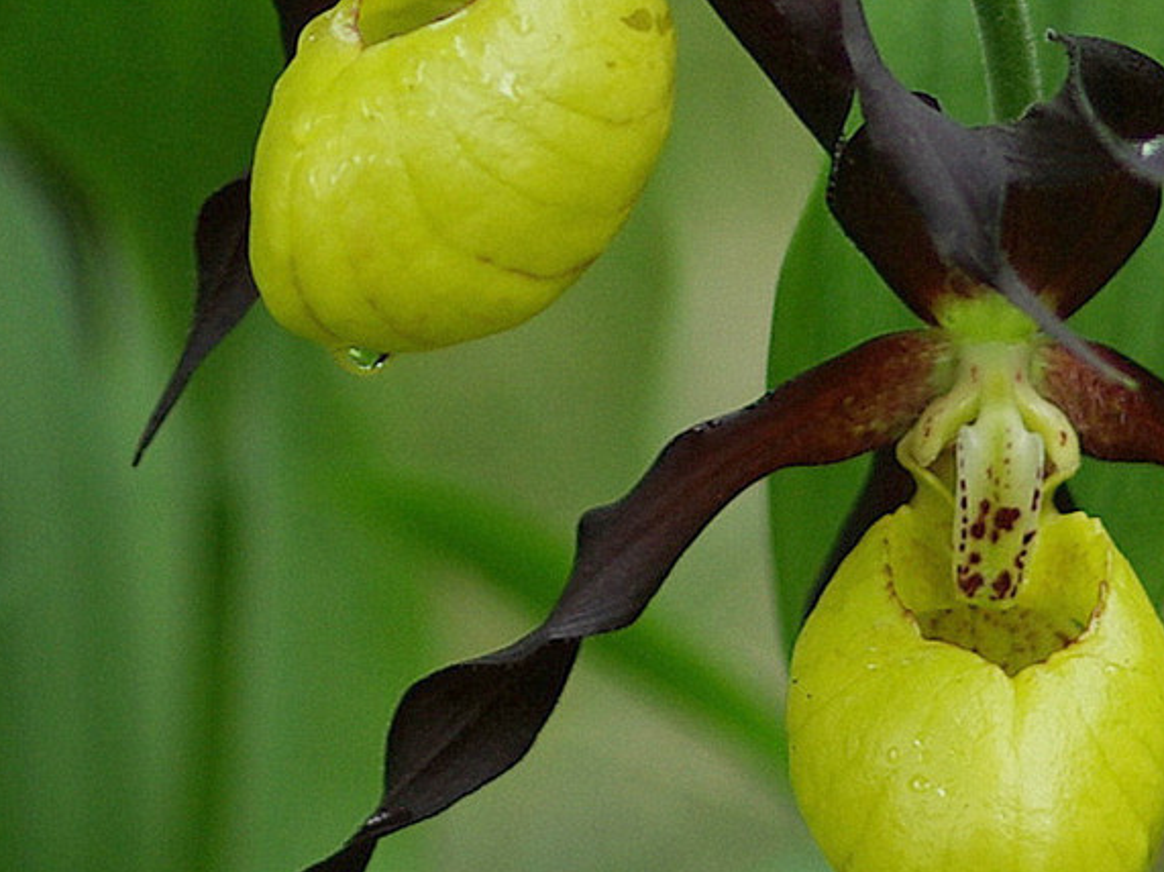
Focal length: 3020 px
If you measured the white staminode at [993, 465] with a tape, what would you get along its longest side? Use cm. ~1.7 cm
